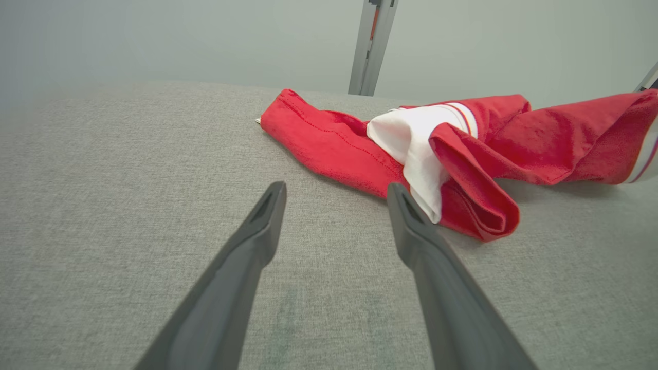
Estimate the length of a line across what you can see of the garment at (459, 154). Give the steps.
Physical size: about 10.9 cm
Edge pixels: (459, 100), (459, 231)
Size in pixels = 231 - 100 = 131 px
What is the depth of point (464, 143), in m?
0.180
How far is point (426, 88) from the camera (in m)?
0.712
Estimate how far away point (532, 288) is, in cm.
17.0
